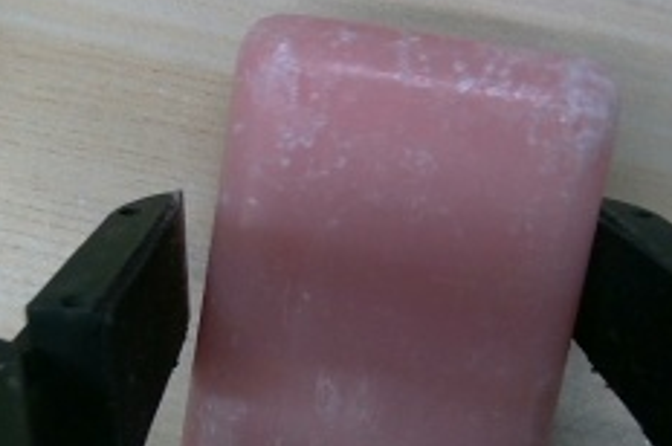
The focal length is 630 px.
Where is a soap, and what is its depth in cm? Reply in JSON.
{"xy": [418, 157], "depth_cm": 7.4}
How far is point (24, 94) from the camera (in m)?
0.118
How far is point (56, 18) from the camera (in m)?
0.116
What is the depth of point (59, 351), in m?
0.065
